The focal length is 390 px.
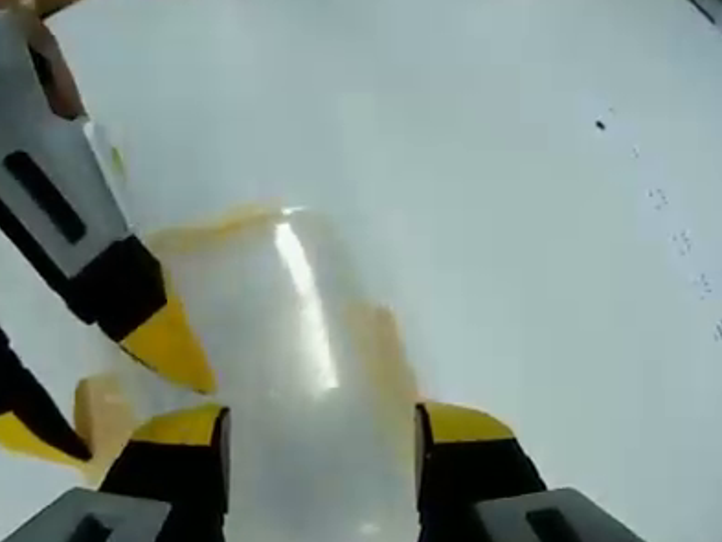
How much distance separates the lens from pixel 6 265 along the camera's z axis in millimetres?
227

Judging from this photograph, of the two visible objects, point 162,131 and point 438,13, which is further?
point 438,13

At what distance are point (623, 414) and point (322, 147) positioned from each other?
0.283 m

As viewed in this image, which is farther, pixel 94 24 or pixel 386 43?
pixel 94 24

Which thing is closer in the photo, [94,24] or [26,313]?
[26,313]

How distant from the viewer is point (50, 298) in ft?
0.725

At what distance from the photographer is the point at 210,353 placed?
0.216 metres

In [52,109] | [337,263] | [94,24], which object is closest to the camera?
[52,109]

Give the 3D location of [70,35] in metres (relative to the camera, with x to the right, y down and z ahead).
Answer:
(-0.383, -0.304, 0.337)

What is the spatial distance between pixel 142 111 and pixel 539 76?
36.5cm

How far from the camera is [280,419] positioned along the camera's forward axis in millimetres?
205

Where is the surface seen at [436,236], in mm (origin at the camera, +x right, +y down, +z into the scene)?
(48, -22, 245)

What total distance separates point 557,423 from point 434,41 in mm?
329

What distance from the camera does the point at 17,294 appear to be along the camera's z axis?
0.720 feet

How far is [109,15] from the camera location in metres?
0.348

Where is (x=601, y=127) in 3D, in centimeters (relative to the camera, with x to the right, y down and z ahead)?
(22.0, -11.9, 28.4)

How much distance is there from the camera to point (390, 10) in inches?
13.04

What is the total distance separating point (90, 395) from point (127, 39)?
1.234ft

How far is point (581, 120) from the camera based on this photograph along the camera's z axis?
285 millimetres

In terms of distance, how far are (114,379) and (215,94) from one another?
0.779 feet

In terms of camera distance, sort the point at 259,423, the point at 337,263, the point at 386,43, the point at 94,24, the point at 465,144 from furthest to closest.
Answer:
1. the point at 94,24
2. the point at 386,43
3. the point at 465,144
4. the point at 337,263
5. the point at 259,423

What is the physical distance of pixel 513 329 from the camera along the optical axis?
22.5 centimetres

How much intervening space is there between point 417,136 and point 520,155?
0.081 meters
